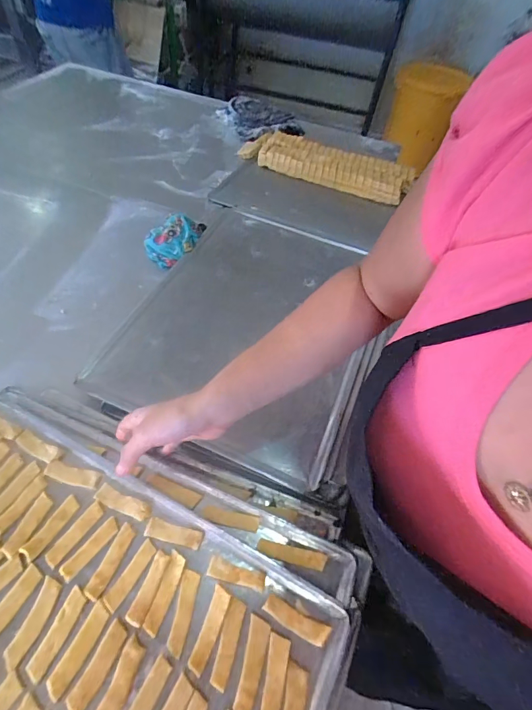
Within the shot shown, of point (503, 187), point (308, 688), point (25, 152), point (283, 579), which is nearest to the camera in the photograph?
point (503, 187)

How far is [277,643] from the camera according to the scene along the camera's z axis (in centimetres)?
32.9

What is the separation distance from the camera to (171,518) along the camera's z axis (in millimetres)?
383

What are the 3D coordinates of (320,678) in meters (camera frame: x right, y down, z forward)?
(0.044, 0.268, 0.318)

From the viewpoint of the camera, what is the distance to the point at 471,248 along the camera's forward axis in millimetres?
193

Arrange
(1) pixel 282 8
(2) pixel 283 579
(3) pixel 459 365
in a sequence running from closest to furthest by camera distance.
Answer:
(3) pixel 459 365
(2) pixel 283 579
(1) pixel 282 8

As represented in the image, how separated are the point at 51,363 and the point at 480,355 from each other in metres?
0.517

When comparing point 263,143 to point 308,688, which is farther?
point 263,143

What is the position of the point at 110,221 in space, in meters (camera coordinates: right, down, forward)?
(-0.302, -0.258, 0.709)

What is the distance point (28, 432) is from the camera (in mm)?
420

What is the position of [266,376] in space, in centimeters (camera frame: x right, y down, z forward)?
(-0.1, 1.9, 34.5)

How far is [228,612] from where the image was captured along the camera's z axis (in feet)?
1.112

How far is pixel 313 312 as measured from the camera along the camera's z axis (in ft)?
1.162

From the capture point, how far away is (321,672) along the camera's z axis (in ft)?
1.051

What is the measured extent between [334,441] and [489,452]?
0.886 ft

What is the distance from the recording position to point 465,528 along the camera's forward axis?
0.693 feet

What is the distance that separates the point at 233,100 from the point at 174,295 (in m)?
0.777

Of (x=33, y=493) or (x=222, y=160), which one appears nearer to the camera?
(x=33, y=493)

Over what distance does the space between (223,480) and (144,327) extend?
242 millimetres

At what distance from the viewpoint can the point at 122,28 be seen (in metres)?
1.896

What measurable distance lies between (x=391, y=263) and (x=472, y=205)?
110 mm

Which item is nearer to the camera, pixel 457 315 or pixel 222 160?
pixel 457 315

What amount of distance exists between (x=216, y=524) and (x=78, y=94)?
1171mm
